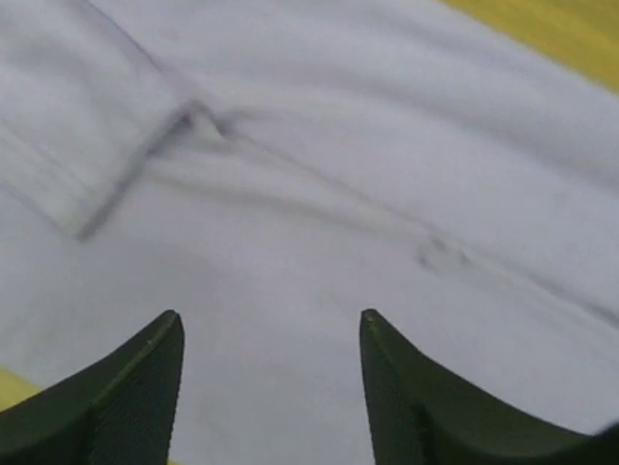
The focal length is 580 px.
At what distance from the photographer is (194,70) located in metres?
0.24

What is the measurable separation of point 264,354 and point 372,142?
99mm

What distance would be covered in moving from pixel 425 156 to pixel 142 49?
0.13 m

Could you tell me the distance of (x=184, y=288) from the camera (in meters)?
0.24

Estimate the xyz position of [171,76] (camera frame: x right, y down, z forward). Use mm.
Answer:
(-58, -65, 243)

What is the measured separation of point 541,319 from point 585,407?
0.137ft

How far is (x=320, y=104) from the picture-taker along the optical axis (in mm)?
245

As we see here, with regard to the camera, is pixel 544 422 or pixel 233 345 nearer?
pixel 544 422

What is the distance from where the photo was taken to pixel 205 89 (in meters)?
0.24

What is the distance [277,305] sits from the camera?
0.24 metres

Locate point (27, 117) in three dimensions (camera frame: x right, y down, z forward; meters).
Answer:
(-0.119, -0.048, 0.240)

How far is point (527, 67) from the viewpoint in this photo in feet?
0.82

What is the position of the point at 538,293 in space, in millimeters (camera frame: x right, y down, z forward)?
(96, 26, 246)

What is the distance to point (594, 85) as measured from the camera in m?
0.25

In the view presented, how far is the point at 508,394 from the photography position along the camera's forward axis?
24.3cm

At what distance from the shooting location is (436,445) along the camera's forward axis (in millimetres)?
74

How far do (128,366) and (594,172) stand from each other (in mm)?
218

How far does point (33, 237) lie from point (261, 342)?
0.346 feet

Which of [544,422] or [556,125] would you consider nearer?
[544,422]

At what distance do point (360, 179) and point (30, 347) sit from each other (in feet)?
0.51
